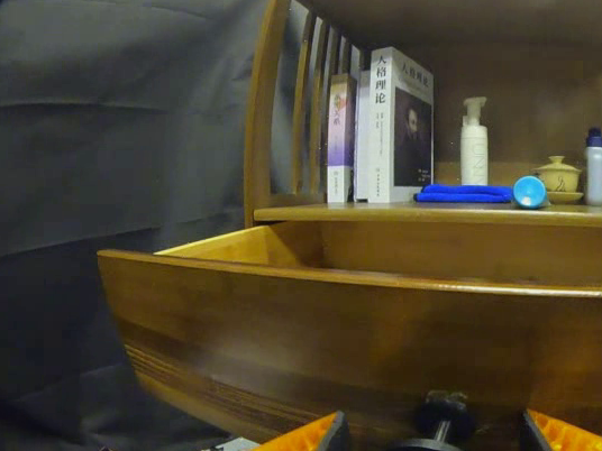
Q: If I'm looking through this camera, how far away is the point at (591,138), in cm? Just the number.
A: 39.8
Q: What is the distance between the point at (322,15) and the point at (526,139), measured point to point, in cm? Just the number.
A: 43.0
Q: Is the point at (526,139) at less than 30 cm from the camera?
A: no
